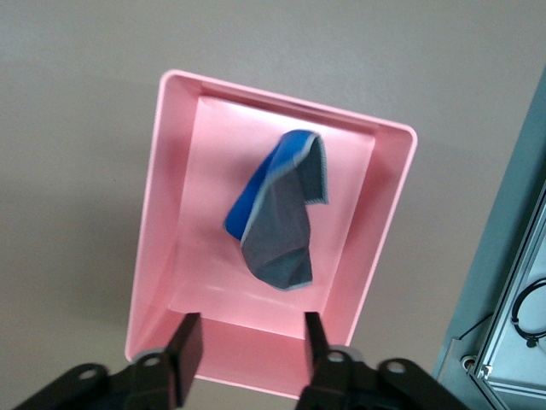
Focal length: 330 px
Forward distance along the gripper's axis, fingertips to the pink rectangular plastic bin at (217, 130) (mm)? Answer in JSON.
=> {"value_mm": 252}
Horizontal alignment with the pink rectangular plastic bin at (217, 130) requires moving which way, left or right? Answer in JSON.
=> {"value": "left"}
